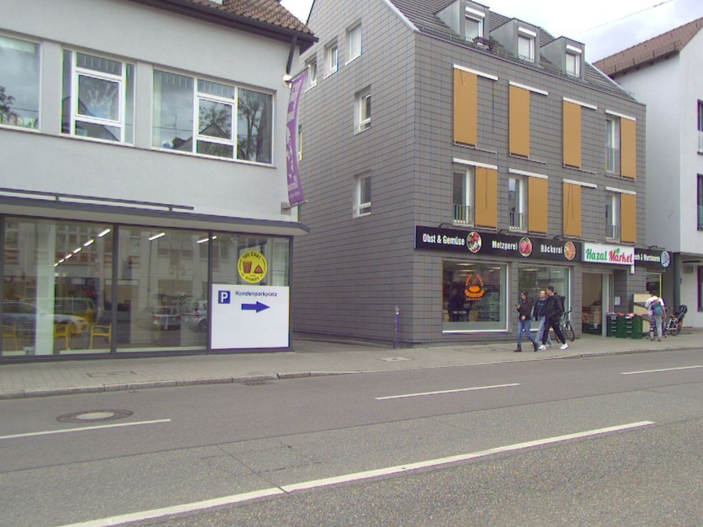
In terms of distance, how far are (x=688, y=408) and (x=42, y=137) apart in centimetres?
1234

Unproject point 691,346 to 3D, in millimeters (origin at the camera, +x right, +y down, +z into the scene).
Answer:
(10325, 2426, 17414)

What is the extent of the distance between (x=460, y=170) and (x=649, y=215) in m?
12.0

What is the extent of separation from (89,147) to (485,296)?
42.4ft

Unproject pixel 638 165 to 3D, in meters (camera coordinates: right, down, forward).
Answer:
(11.43, -3.75, 23.03)

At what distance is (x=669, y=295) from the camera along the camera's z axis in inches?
977

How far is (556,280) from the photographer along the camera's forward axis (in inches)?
818

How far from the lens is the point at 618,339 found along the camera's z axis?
1859 centimetres

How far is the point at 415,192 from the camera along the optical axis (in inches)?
662

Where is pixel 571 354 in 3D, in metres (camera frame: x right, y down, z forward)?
(5.64, 2.26, 14.64)

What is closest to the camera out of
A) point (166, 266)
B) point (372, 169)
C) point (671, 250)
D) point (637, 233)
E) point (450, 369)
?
point (450, 369)

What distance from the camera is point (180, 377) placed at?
380 inches

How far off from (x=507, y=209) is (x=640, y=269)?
738cm

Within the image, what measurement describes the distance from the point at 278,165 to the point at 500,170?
7.92 m

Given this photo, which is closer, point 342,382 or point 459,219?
point 342,382

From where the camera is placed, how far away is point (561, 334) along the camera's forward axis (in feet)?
55.8

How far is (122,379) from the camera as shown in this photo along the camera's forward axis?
9.18m

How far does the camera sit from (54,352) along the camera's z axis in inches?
466

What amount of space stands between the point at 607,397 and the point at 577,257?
14086 millimetres

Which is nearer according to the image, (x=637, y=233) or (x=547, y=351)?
(x=547, y=351)

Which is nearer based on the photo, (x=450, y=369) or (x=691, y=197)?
(x=450, y=369)

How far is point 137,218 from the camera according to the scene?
1271cm

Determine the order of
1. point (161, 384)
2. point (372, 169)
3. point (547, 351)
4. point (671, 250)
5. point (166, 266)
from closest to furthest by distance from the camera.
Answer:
point (161, 384) < point (547, 351) < point (166, 266) < point (372, 169) < point (671, 250)
